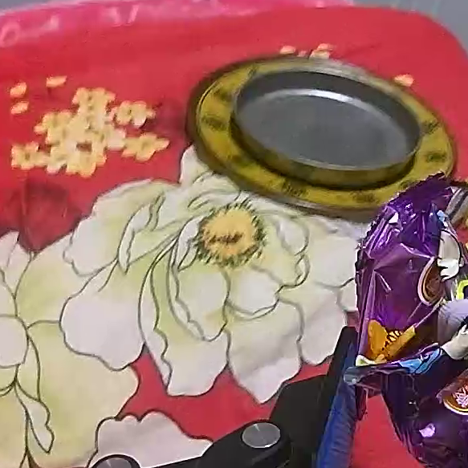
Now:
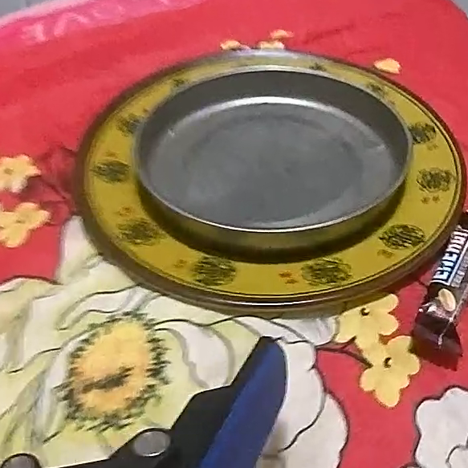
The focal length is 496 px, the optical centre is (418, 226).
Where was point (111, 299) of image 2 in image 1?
[225, 195]
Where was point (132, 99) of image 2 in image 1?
[222, 78]
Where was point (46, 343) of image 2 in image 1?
[179, 216]
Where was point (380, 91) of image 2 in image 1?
[400, 97]
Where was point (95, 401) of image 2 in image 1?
[218, 249]
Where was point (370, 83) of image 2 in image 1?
[393, 90]
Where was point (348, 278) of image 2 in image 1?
[380, 203]
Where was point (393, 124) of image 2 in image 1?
[409, 120]
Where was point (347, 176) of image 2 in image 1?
[376, 148]
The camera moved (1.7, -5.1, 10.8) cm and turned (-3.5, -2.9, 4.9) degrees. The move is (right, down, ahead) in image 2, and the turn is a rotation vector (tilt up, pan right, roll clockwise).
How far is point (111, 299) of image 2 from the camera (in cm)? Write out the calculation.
Same point in image 1: (225, 195)
Lens distortion: too large to triangulate
Depth by eye ≈ 15.7 cm
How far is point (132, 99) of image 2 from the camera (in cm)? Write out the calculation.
Same point in image 1: (222, 78)
Lens distortion: too large to triangulate
Depth by eye ≈ 23.4 cm
